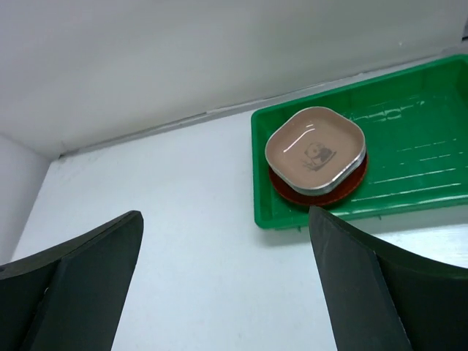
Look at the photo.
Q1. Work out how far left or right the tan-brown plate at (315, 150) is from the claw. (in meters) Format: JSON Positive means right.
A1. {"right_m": 0.143}

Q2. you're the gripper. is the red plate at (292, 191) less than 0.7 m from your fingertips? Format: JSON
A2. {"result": true}

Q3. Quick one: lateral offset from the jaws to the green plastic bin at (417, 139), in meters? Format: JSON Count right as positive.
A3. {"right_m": 0.305}

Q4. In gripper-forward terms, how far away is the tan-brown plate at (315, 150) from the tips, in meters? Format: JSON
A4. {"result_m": 0.269}

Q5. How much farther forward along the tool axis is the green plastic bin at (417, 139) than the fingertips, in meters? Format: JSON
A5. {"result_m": 0.267}

